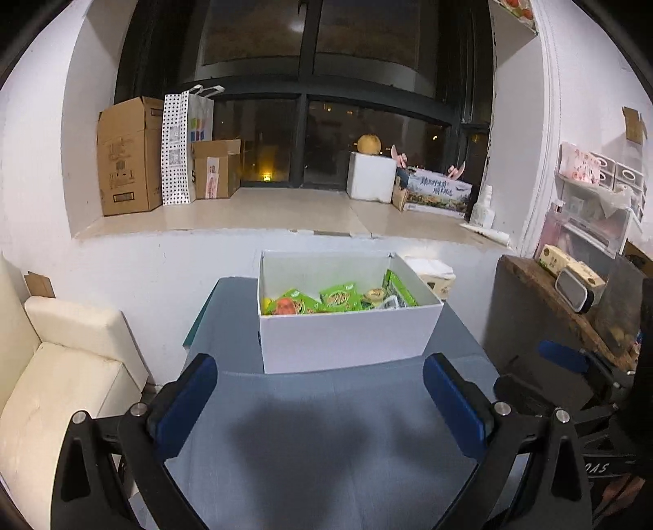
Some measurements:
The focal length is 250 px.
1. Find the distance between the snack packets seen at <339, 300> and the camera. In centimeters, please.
50.6 centimeters.
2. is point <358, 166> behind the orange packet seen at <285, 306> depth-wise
Yes.
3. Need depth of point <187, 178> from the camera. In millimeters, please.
692 millimeters.
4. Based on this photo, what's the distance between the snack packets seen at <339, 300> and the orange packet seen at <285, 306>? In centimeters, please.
11.6 centimeters.
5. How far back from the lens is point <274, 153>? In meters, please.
0.959 meters.
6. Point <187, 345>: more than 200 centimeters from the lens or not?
No.
